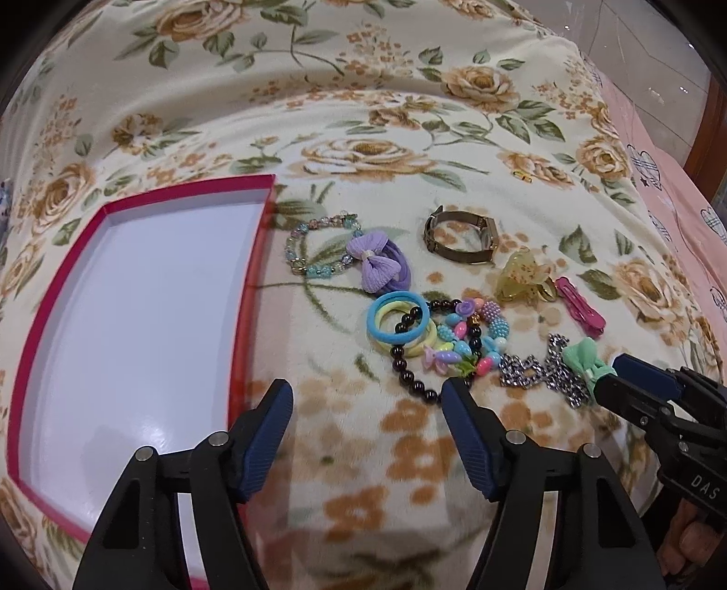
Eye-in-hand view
Find the distance between point (193, 320) and the camera. I need it in inches. Tell me briefly.
Looks like 6.1 inches.

How far is point (487, 413) to point (323, 273), in inches? Answer in a sentence.
It's about 5.4 inches.

For this image, determine the depth of point (226, 301). I need it in inches. Tell me briefly.
6.6 inches from the camera.

From the camera, how far is point (323, 273), in inches? Tell me briefly.
Around 7.3 inches.

Depth estimate for point (487, 413), please. I need it in inches. Tell me briefly.
Roughly 3.4 inches from the viewpoint.

How far is point (309, 531) to point (226, 301), in inches? Tell me briefly.
Roughly 5.7 inches.

